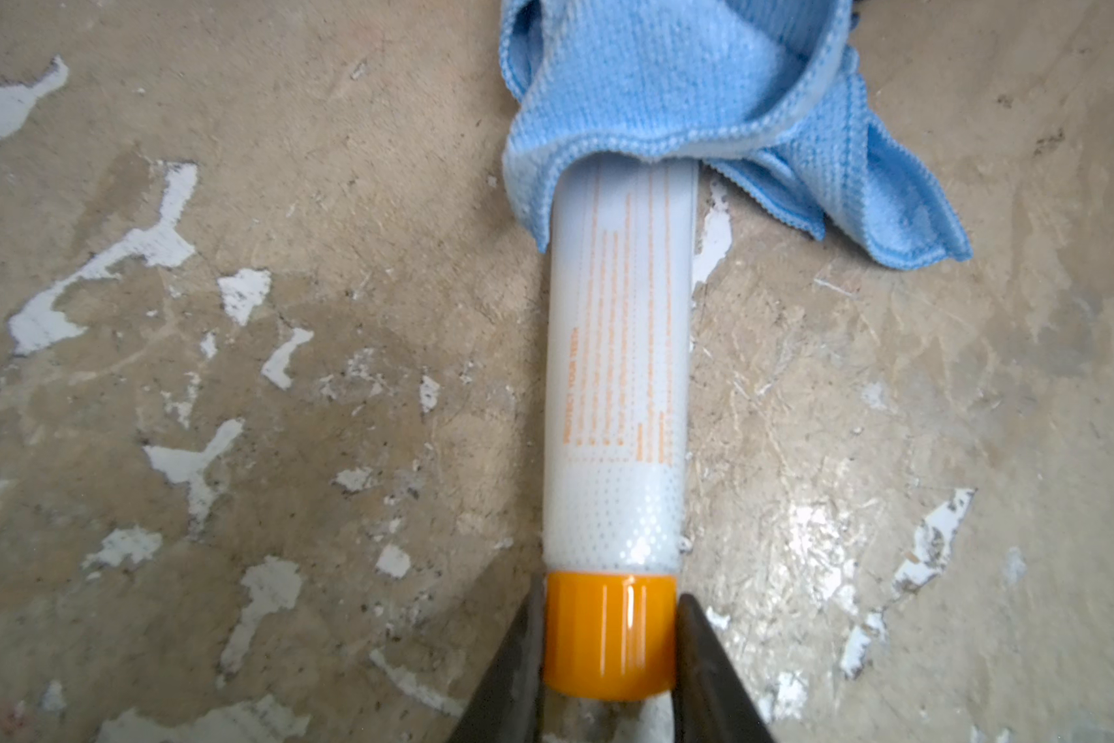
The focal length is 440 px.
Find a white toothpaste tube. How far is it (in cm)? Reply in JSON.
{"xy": [618, 369], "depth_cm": 9.7}
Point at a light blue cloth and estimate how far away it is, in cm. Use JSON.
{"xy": [678, 75], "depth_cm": 9.9}
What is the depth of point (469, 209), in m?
0.14
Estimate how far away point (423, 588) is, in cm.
10.6
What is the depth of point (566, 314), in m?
0.10
